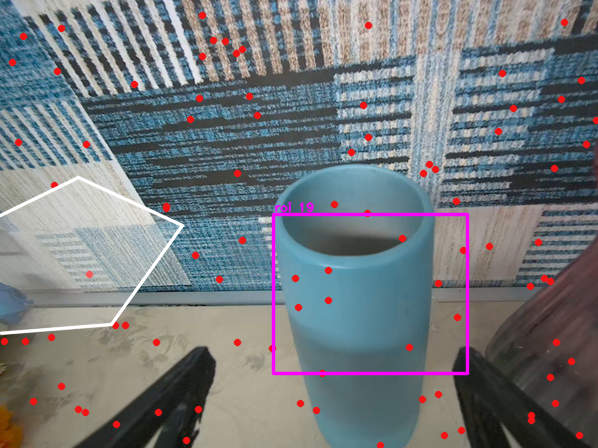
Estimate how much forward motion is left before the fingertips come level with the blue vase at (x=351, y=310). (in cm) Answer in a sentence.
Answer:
The approach-axis offset between the TCP and the blue vase at (x=351, y=310) is 1.2 cm.
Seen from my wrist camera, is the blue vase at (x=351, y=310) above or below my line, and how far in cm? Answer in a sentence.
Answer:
From the hand camera's perspective, the blue vase at (x=351, y=310) is offset from the gripper centerline by 1.3 cm up.
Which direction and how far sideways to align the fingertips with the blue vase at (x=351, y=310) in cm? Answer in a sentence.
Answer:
The lateral offset of the blue vase at (x=351, y=310) from the gripper fingertips is 0.8 cm right.
